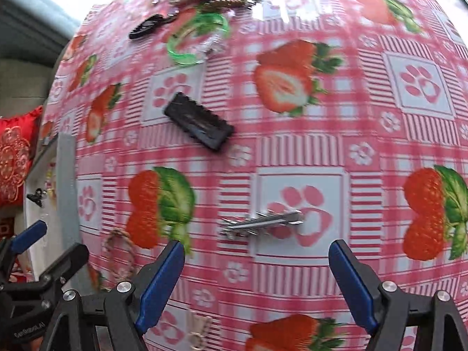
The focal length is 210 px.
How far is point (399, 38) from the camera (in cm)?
15.1
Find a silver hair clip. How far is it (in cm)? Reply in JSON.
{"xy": [261, 223], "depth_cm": 15.5}
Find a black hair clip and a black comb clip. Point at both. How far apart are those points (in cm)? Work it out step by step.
Black hair clip: pixel (146, 28), depth: about 22.1 cm
Black comb clip: pixel (199, 121), depth: about 17.8 cm
Difference across the image: about 21.0 cm
Depth difference = 22.1 - 17.8 = 4.3 cm
Distance = sqrt(difference across the image^2 + depth difference^2) = sqrt(21.0^2 + 4.3^2) = 21.4 cm
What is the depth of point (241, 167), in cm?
17.1
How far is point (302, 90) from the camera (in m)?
0.167
